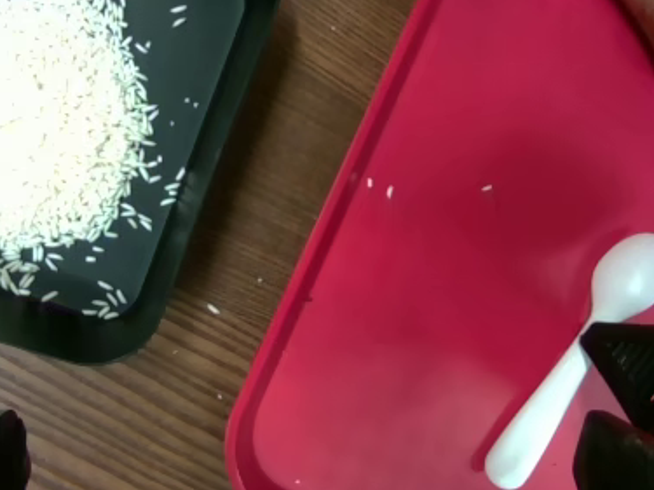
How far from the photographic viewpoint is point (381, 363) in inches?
11.25

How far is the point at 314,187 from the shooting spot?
0.892 feet

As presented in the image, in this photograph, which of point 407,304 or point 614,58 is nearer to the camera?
point 407,304

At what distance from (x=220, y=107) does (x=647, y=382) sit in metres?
0.226

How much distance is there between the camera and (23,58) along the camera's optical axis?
22.8cm

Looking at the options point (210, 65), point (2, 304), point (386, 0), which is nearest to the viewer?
point (2, 304)

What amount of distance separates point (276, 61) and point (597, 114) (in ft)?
0.582

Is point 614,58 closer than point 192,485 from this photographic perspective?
No

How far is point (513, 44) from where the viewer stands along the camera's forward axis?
293mm

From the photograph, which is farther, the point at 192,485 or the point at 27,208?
the point at 192,485

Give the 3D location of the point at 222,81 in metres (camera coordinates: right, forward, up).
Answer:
(-0.047, 0.250, 0.073)

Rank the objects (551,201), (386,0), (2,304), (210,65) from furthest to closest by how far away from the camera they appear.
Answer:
(551,201)
(386,0)
(210,65)
(2,304)

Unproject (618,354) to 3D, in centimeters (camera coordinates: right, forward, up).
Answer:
(13.9, 27.4, -5.2)

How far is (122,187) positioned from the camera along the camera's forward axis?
242 mm

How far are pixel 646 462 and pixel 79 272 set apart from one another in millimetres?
222

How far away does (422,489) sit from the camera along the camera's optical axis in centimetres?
29.8

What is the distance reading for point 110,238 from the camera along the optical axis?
0.243 meters

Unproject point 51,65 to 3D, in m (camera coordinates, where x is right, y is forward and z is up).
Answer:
(-0.115, 0.231, 0.075)

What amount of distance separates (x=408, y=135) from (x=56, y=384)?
201 millimetres

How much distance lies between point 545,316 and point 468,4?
0.552ft

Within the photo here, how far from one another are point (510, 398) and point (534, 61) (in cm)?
17.9

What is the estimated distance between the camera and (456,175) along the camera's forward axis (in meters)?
0.290

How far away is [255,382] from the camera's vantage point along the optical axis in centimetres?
26.5
